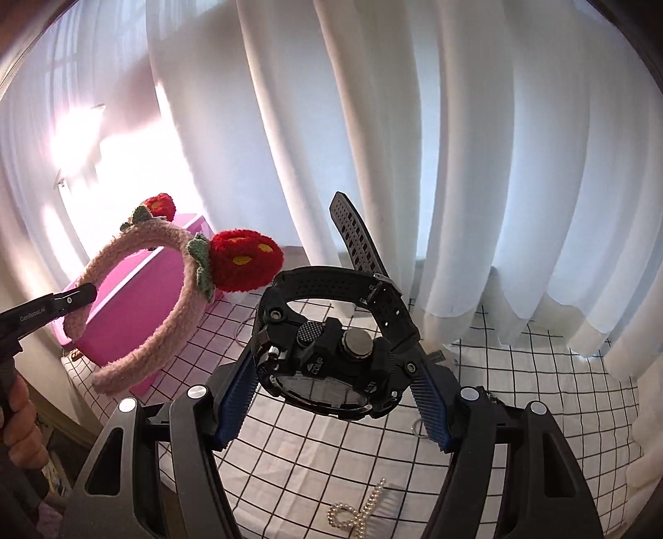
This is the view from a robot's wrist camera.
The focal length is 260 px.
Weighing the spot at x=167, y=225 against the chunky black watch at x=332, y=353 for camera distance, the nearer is the chunky black watch at x=332, y=353.
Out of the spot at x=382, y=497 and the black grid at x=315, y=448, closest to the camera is the spot at x=382, y=497.
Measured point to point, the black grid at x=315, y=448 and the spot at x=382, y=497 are 10.7 centimetres apart.
